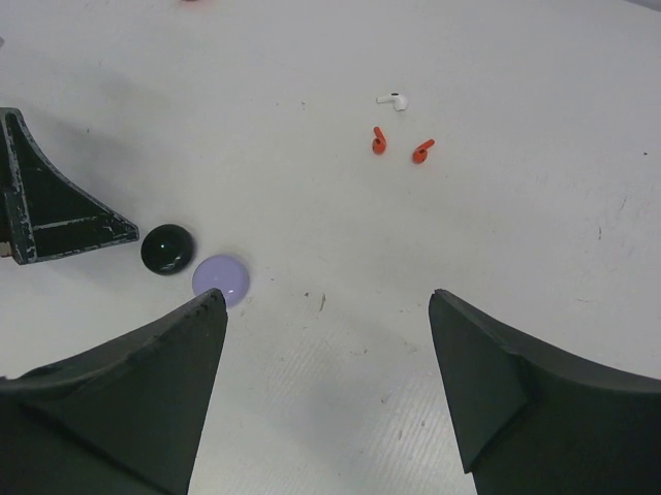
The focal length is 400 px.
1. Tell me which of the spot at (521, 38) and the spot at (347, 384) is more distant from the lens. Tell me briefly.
The farther one is the spot at (521, 38).
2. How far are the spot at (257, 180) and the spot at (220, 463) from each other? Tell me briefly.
25.7cm or so.
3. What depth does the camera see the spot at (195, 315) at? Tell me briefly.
It's about 11.6cm away.
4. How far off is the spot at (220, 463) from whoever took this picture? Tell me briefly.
About 32.6cm.
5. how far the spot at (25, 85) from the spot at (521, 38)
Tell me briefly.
It comes to 56.5cm.
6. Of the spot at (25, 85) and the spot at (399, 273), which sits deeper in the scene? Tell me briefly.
The farther one is the spot at (25, 85).
